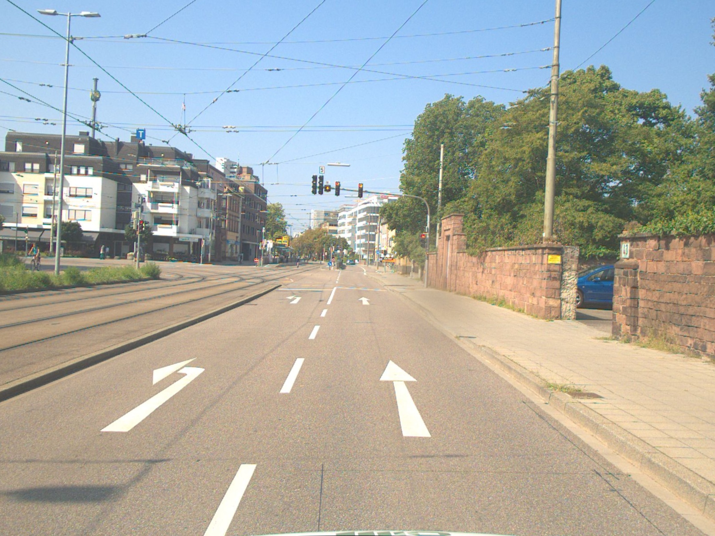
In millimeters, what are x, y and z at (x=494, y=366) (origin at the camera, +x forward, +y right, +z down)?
(10985, 2086, 1437)

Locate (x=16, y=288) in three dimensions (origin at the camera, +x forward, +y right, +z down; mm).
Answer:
(23108, -10945, 630)

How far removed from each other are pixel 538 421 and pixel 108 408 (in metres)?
4.45

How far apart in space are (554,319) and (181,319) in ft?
32.2

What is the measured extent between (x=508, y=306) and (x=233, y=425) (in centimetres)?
1785

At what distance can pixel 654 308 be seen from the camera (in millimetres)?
13439

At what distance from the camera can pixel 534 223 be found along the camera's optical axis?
27215mm

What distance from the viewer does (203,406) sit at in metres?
7.82

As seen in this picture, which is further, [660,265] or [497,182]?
[497,182]

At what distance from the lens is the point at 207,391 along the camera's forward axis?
8708 mm

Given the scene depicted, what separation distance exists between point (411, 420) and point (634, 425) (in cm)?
208

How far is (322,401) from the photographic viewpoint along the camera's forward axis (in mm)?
8167

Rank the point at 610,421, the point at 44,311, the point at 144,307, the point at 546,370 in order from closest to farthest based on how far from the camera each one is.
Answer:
the point at 610,421
the point at 546,370
the point at 44,311
the point at 144,307

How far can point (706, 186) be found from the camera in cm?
3762

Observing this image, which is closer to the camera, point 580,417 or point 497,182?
point 580,417

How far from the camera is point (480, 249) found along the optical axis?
92.4ft

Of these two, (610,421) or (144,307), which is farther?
(144,307)

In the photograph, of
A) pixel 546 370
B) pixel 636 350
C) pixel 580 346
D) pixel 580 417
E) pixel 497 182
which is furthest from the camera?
pixel 497 182

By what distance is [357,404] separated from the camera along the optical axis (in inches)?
314

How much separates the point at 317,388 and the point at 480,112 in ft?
161

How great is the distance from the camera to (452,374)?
1024 cm

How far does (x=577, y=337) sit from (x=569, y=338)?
16.5 inches

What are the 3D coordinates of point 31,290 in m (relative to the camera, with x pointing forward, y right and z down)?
(23.89, -10.80, 0.71)
